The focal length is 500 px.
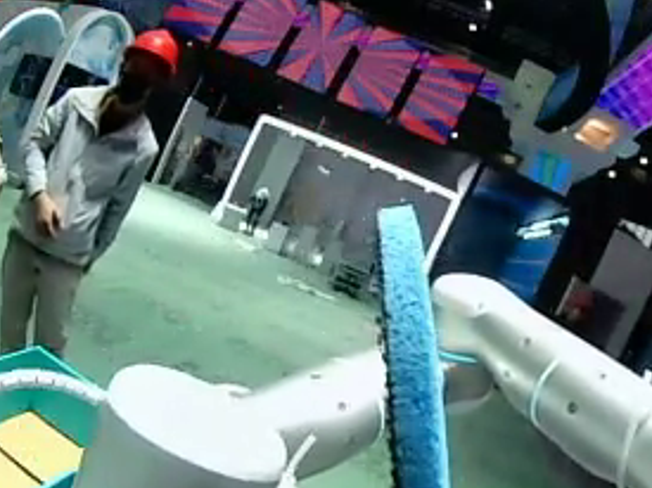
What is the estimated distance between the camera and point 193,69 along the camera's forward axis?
7.162 m

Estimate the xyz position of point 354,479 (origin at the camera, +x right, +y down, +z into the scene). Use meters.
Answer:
(0.127, 1.346, 2.671)

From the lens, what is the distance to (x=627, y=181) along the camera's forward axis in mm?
5653

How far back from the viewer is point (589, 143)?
5944 mm

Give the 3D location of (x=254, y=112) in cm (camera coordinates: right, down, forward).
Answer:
(-112.1, -198.2, 733.1)

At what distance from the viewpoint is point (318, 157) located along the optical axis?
716.0 centimetres

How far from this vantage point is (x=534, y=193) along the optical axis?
6214mm

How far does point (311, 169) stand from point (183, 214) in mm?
2064

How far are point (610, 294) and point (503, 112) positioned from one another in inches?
111.42

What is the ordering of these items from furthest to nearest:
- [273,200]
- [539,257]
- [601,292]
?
[273,200], [539,257], [601,292]

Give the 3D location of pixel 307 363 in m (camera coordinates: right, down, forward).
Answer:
(-0.170, 0.985, 4.125)

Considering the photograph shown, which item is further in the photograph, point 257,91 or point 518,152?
point 257,91

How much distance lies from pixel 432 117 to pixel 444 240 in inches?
68.06

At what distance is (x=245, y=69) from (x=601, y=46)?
4903mm

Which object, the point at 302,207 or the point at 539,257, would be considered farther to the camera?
the point at 302,207

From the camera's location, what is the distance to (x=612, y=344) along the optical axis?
528.0 centimetres

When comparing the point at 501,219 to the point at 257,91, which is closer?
the point at 501,219

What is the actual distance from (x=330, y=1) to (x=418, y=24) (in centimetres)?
135.4

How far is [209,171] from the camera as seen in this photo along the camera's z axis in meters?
7.567

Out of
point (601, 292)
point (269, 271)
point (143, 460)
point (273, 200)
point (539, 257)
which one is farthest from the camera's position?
point (273, 200)

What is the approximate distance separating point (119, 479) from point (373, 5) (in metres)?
7.482

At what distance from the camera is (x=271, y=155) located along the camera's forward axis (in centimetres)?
734.4

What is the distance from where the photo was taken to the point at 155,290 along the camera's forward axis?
173.09 inches
